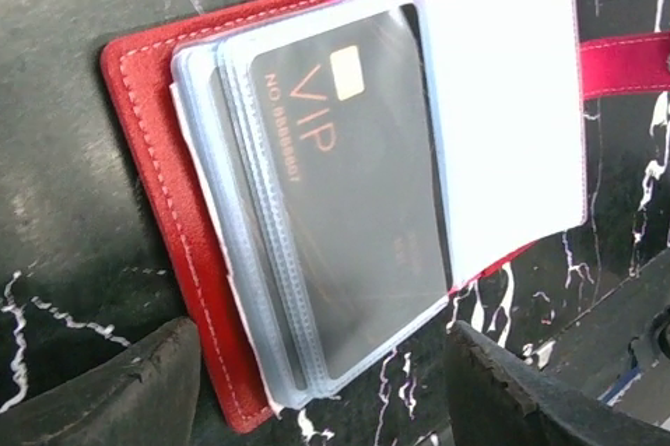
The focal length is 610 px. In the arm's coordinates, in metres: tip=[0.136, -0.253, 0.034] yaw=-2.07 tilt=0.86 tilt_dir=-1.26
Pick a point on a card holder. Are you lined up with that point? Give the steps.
Card holder: at (232, 304)
Spot straight below the gripper: (313, 326)
Gap right in the image ~ -0.016 m
Gap up in the image ~ 0.006 m
Image right, in the arm's axes = (cos(yaw), sin(yaw)) = (cos(-2.07), sin(-2.07)) = (-0.479, -0.878)
Image up, in the arm's axes = (-sin(yaw), cos(yaw)) = (0.878, -0.479)
Move = gap right * image right + gap up * image up = -0.016 * (-0.479, -0.878) + 0.006 * (0.878, -0.479) = (0.013, 0.011) m
Target = tip + move = (0.136, -0.253) + (0.013, 0.011) = (0.149, -0.242) m
Length of the move = sqrt(0.013**2 + 0.011**2) = 0.017 m
Lined up (within 0.02 m)? 0.017 < 0.02, so yes
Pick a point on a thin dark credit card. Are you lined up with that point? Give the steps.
Thin dark credit card: at (340, 80)
Spot straight below the gripper: (313, 326)
Gap right in the image ~ 0.010 m
Gap up in the image ~ 0.059 m
Image right, in the arm's axes = (cos(yaw), sin(yaw)) = (cos(-2.07), sin(-2.07)) = (-0.479, -0.878)
Image up, in the arm's axes = (-sin(yaw), cos(yaw)) = (0.878, -0.479)
Move = gap right * image right + gap up * image up = 0.010 * (-0.479, -0.878) + 0.059 * (0.878, -0.479) = (0.047, -0.037) m
Target = tip + move = (0.136, -0.253) + (0.047, -0.037) = (0.183, -0.290) m
Length of the move = sqrt(0.047**2 + (-0.037)**2) = 0.060 m
Lined up (within 0.02 m)? 0.060 >= 0.02, so no
